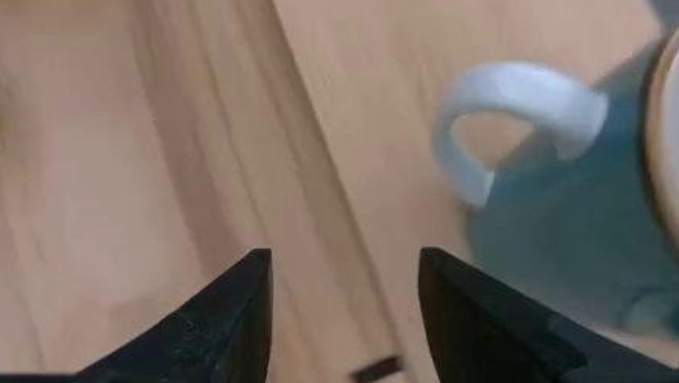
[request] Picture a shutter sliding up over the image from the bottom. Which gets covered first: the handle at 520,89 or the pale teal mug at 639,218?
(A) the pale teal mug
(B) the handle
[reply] A
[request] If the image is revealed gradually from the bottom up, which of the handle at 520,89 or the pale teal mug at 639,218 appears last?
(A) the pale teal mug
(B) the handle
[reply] B
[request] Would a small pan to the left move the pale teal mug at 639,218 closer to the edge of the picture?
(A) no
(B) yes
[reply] B
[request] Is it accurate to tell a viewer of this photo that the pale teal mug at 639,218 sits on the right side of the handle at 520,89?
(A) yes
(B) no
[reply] A
